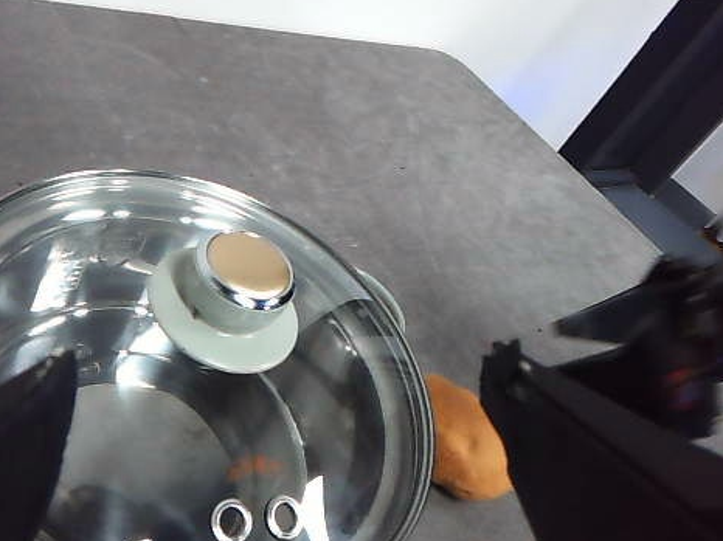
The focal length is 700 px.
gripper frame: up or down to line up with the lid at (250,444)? Down.
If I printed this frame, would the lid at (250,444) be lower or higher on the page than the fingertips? Lower.
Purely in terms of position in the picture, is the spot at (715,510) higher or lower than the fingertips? Lower.
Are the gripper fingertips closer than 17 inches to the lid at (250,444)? Yes.
